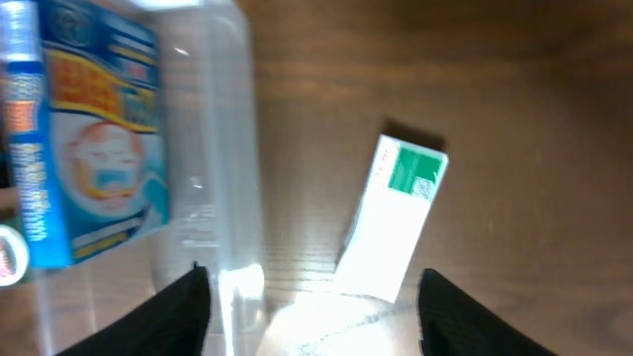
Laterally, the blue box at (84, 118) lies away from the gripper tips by 15.0 centimetres left.
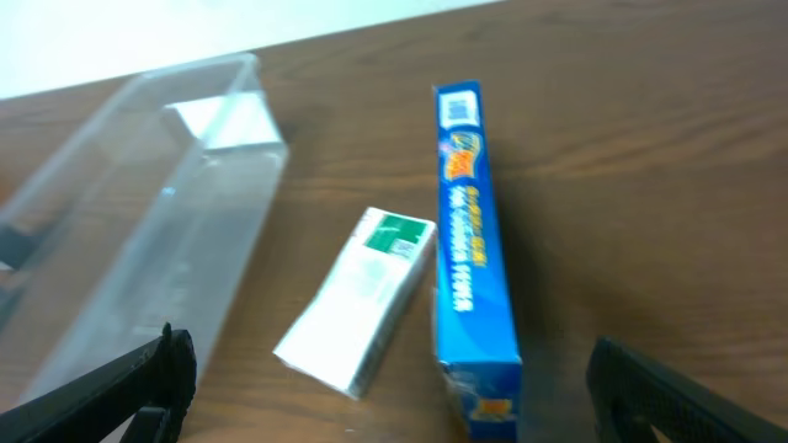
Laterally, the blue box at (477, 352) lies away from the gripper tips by 2.8 centimetres right.
